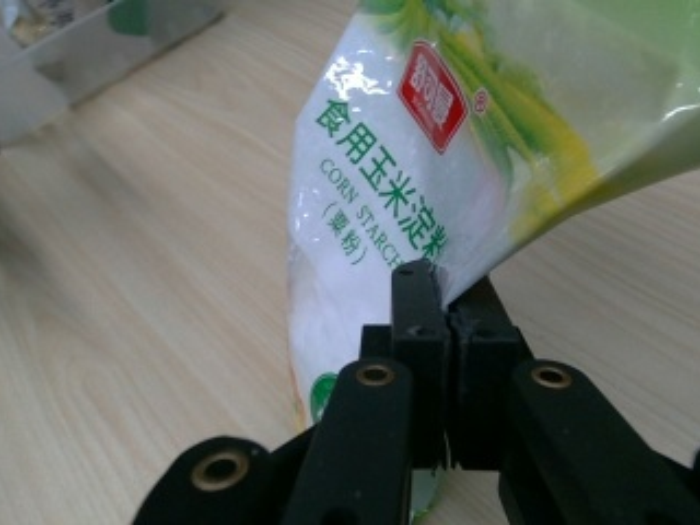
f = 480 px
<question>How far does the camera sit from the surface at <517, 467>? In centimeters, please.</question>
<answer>6.8</answer>
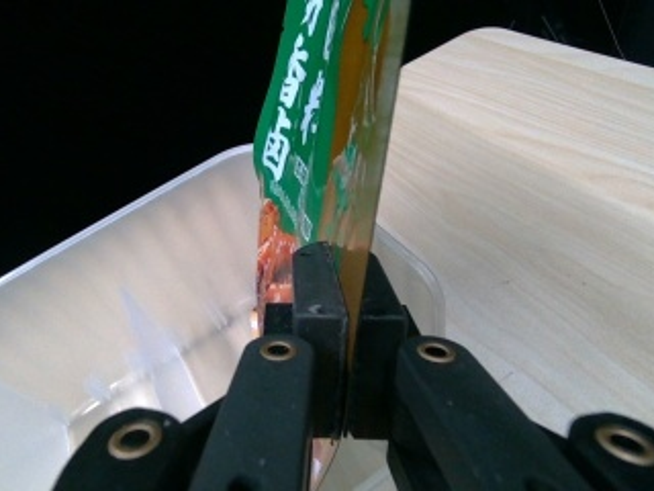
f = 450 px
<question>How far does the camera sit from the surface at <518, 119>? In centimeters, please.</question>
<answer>32.8</answer>
